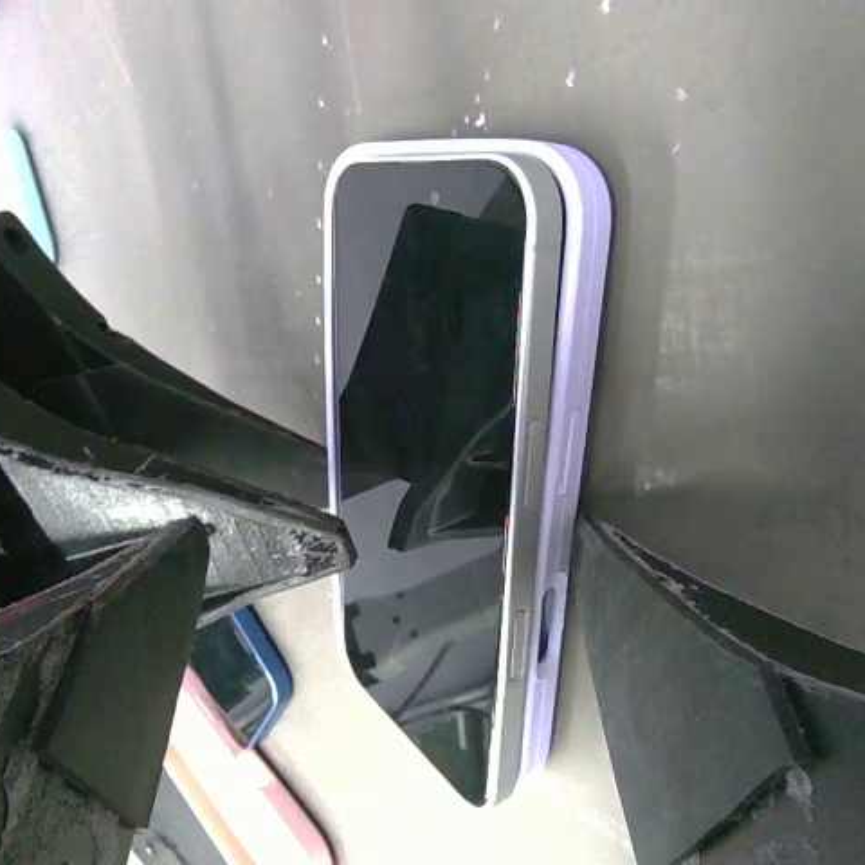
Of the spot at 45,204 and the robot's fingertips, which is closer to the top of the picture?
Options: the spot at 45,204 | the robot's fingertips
the spot at 45,204
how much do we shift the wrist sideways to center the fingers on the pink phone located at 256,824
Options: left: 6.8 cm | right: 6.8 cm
left: 6.8 cm
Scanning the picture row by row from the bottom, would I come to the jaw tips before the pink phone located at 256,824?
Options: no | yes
no
